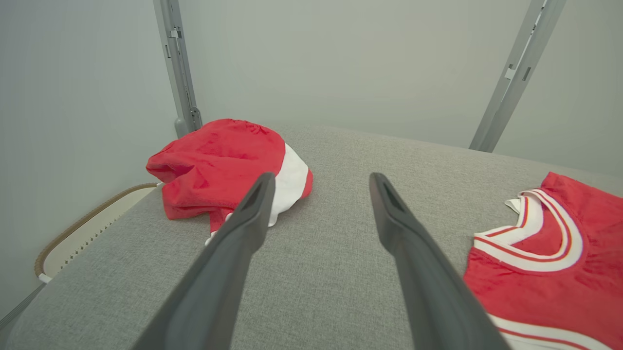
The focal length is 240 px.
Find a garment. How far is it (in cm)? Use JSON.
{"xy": [208, 166], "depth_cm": 26.8}
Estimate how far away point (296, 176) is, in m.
0.296
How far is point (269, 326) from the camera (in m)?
0.179
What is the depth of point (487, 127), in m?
0.693
